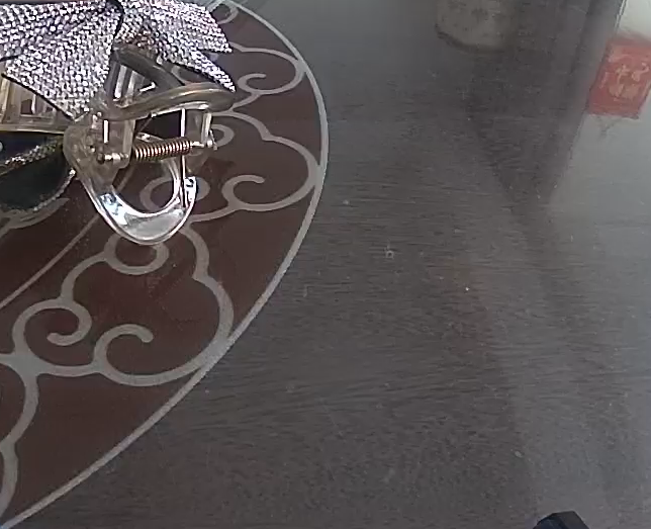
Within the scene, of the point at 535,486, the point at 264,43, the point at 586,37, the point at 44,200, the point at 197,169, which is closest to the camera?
the point at 535,486

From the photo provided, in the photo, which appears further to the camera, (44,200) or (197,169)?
(197,169)

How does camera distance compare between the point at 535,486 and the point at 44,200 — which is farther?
the point at 44,200

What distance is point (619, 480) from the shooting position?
0.128 m

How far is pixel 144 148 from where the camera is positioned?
15.0cm

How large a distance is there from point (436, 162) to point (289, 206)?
5.3 centimetres

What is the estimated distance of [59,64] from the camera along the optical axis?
133 mm

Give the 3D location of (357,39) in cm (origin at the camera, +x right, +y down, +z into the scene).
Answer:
(1.5, -9.5, 25.4)

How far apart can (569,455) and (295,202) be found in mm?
101

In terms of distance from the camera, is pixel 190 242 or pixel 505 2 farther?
pixel 505 2

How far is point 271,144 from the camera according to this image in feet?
0.651

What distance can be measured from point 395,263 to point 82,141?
87 millimetres

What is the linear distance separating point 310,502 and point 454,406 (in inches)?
1.59

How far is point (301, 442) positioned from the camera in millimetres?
129

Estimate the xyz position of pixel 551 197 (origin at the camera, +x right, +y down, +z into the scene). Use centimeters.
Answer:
(7.3, -2.3, 19.3)

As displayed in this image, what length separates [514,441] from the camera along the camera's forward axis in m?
0.133

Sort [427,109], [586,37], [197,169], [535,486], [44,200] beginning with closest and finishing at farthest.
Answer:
[535,486] → [44,200] → [197,169] → [427,109] → [586,37]

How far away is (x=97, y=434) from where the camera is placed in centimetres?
12.6

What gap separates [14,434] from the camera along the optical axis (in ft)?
0.404

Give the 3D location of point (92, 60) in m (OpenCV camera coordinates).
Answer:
(-0.055, -0.051, 0.140)

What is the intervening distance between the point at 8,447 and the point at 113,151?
73mm

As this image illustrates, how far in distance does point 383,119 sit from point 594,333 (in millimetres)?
102

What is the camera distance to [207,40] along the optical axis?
0.174 metres
